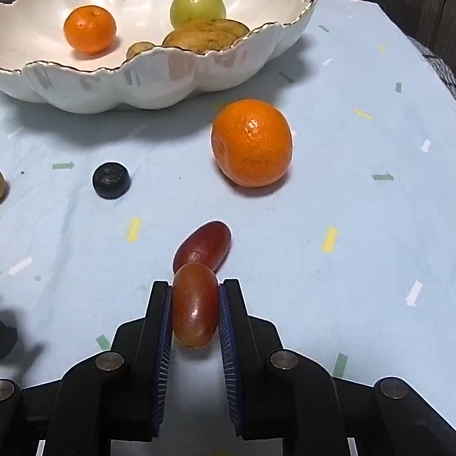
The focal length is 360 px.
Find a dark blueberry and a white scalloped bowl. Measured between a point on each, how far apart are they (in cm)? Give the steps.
Dark blueberry: at (111, 178), depth ≈ 19.2 cm
White scalloped bowl: at (95, 89), depth ≈ 18.7 cm
Offset in the image plane ≈ 5.0 cm
Depth offset = 19.2 - 18.7 = 0.5 cm
Distance = √(offset in the image plane² + depth offset²) = √(5.0² + 0.5²) = 5.0 cm
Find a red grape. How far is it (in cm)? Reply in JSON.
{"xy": [195, 312], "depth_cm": 11.2}
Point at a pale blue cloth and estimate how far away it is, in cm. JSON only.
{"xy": [394, 232], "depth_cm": 16.3}
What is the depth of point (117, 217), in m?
0.185
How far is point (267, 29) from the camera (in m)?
0.177
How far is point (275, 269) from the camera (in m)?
0.158
